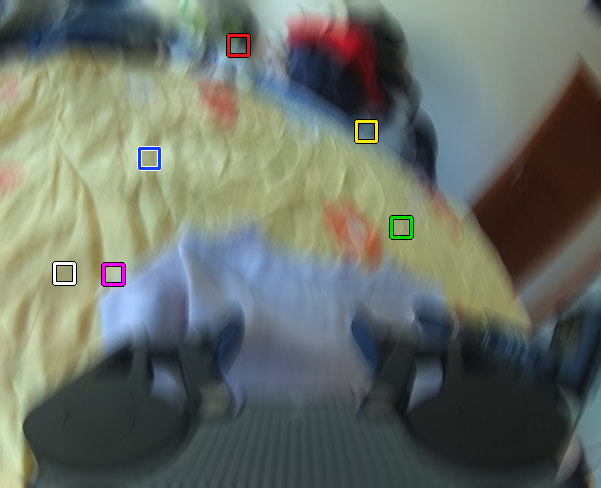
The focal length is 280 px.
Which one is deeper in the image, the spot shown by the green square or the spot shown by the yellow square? The spot shown by the yellow square.
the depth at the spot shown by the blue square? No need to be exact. Approximately 249 mm.
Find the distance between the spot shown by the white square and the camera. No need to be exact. Approximately 141 mm.
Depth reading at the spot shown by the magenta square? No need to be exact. Approximately 165 mm.
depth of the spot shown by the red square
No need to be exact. Approximately 1811 mm.
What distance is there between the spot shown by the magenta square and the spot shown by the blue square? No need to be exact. Approximately 142 mm.
